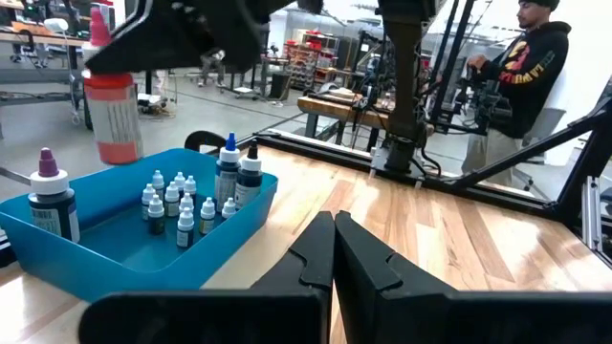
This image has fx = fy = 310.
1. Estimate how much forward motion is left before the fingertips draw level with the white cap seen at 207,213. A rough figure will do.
26 centimetres
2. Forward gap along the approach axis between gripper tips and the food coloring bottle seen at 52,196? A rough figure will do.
17 centimetres
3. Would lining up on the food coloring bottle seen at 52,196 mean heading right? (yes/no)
No
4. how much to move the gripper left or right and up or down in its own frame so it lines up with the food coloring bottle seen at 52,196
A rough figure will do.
Left 26 centimetres / down 6 centimetres
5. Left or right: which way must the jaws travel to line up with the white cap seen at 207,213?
Left
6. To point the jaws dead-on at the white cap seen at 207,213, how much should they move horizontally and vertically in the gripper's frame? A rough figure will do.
Left 14 centimetres / down 13 centimetres
